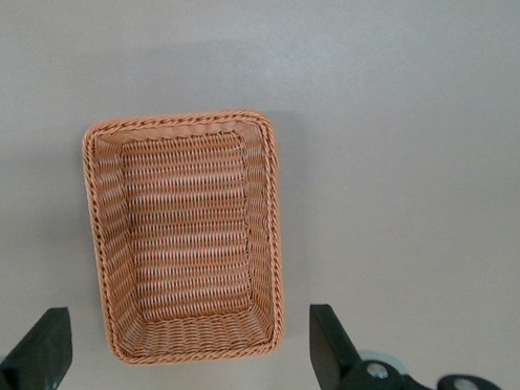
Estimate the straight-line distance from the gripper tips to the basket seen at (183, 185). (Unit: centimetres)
41.1 centimetres.

